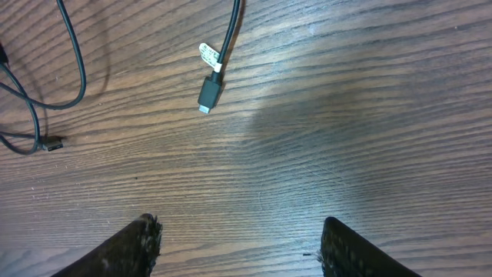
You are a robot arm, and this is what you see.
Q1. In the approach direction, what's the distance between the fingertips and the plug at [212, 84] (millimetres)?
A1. The forward offset of the plug at [212, 84] from the gripper's fingertips along the tool axis is 99 millimetres.

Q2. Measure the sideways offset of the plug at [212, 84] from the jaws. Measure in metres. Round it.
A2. To line the gripper up with the plug at [212, 84], it needs to move 0.02 metres left.

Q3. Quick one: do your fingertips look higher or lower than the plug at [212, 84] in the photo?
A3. In the photo, the fingertips appear lower than the plug at [212, 84].

